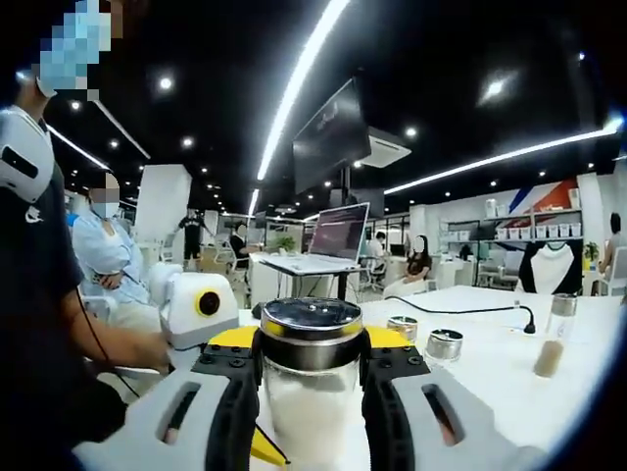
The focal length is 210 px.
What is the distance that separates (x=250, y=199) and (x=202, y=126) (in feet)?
10.20

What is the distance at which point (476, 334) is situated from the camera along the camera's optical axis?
311 mm

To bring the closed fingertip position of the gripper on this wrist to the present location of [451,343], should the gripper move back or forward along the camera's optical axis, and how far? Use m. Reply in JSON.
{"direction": "forward", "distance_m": 0.032}

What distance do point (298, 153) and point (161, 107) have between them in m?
2.91

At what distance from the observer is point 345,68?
175.7 centimetres

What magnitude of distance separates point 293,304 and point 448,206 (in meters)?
5.83

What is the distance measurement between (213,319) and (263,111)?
123.79 inches

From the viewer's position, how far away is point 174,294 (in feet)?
0.45

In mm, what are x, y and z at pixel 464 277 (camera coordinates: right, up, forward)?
(2827, -772, 3003)

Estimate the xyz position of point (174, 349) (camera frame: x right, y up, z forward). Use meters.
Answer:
(-0.118, -0.098, 0.128)

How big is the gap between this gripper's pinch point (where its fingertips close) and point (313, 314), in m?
0.04

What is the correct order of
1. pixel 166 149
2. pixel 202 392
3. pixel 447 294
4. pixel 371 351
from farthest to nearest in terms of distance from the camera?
pixel 166 149
pixel 447 294
pixel 371 351
pixel 202 392

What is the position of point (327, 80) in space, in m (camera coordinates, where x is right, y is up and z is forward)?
(0.192, 1.879, 2.002)

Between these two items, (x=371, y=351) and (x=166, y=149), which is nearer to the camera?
(x=371, y=351)

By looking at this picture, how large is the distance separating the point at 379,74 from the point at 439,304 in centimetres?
243.9

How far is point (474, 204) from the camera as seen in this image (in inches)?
157.45

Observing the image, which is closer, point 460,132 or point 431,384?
point 431,384

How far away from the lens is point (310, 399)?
7.8 cm

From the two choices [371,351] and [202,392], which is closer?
[202,392]

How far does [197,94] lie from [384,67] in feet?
7.97

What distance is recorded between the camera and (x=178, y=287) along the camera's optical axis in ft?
0.46

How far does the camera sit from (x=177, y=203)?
4003 millimetres

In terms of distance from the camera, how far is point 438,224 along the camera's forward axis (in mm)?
4771

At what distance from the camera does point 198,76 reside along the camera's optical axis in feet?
5.55

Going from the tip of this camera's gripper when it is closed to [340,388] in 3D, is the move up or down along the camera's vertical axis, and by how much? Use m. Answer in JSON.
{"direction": "down", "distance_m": 0.021}

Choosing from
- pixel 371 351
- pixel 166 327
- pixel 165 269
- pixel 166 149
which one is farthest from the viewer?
pixel 166 149

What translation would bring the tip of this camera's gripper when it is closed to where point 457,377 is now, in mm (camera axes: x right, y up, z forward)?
(199, -150, 61)
